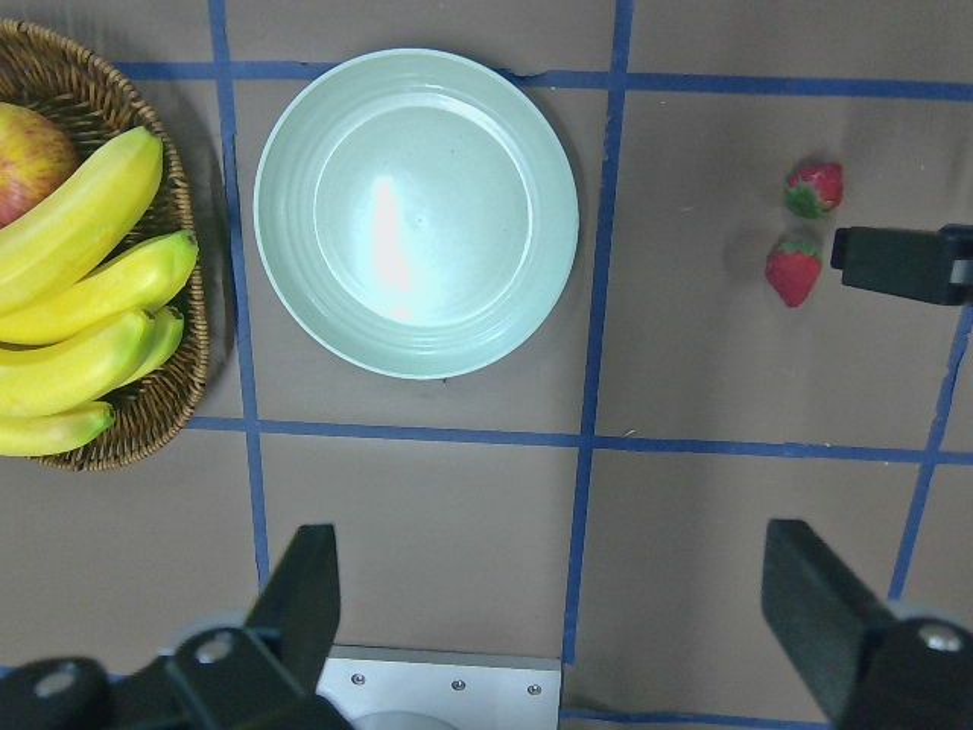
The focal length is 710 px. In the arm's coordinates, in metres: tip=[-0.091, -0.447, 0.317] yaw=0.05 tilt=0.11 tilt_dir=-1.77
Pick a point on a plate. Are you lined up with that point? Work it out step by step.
Plate: pixel (417, 196)
Where the gripper would land: (540, 277)
Error right in the picture ≈ -0.077 m
Error up in the picture ≈ 0.050 m
Picture right, in the arm's axes = (cos(yaw), sin(yaw)) = (cos(0.05), sin(0.05)) = (0.999, 0.050)
Picture up, in the arm's axes = (-sin(yaw), cos(yaw)) = (-0.050, 0.999)
Move = error right × picture right + error up × picture up = -0.077 × (0.999, 0.050) + 0.050 × (-0.050, 0.999) = (-0.079, 0.046) m
Target = tip + move = (-0.091, -0.447) + (-0.079, 0.046) = (-0.170, -0.401) m
Distance to move = √((-0.079)² + 0.046²) = 0.091 m
Lined up (within 0.02 m)? 0.091 ≥ 0.02, so no
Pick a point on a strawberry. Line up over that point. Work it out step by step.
Strawberry: pixel (792, 269)
Where the gripper would land: (540, 277)
Error right in the picture ≈ 0.153 m
Error up in the picture ≈ 0.004 m
Picture right, in the arm's axes = (cos(yaw), sin(yaw)) = (cos(0.05), sin(0.05)) = (0.999, 0.050)
Picture up, in the arm's axes = (-sin(yaw), cos(yaw)) = (-0.050, 0.999)
Move = error right × picture right + error up × picture up = 0.153 × (0.999, 0.050) + 0.004 × (-0.050, 0.999) = (0.153, 0.012) m
Target = tip + move = (-0.091, -0.447) + (0.153, 0.012) = (0.062, -0.435) m
Distance to move = √(0.153² + 0.012²) = 0.153 m
Lined up to begin with (within 0.02 m)? 0.153 ≥ 0.02, so no
